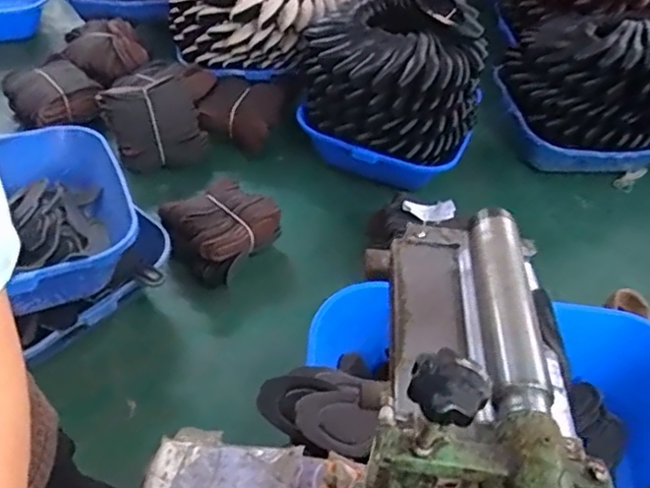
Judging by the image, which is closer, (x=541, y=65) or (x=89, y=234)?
(x=89, y=234)

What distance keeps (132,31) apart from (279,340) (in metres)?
1.39

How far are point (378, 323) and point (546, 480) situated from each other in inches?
24.19

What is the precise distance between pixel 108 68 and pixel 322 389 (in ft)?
6.13

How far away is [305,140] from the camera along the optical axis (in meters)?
1.99

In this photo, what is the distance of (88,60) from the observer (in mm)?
2259

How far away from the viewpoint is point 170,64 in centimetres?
214.0

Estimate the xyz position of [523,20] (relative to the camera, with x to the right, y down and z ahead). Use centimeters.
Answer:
(67.1, -75.6, 209.5)

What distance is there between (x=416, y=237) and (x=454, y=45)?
55.16 inches

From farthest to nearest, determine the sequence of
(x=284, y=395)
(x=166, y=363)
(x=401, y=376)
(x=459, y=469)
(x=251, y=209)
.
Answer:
(x=251, y=209), (x=166, y=363), (x=284, y=395), (x=401, y=376), (x=459, y=469)

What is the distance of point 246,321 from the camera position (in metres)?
1.63

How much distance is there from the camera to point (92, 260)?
4.246 feet

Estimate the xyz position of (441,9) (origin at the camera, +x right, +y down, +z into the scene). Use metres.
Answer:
(0.347, -0.702, 1.855)

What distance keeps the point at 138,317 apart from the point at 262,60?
3.366 feet

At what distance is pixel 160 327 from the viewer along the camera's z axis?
5.065 feet

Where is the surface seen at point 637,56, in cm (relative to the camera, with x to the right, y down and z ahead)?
(91.0, -54.5, 180.3)

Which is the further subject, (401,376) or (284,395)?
(284,395)

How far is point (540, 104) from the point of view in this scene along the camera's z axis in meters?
1.97

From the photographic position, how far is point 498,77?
2207 millimetres

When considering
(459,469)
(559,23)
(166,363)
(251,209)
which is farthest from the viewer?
(559,23)

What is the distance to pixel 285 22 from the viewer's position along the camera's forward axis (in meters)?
2.06

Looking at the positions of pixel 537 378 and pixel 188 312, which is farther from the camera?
pixel 188 312

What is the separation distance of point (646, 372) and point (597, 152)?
1215 millimetres
